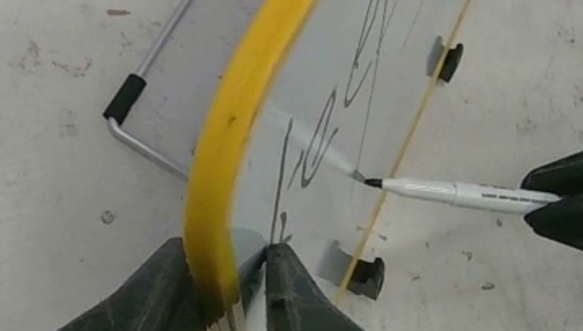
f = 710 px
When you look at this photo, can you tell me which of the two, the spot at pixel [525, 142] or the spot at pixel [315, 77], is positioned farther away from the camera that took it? spot at pixel [525, 142]
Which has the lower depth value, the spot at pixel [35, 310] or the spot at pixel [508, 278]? spot at pixel [35, 310]
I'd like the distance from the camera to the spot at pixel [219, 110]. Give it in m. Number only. 0.098
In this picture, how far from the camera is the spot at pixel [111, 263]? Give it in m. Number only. 0.332
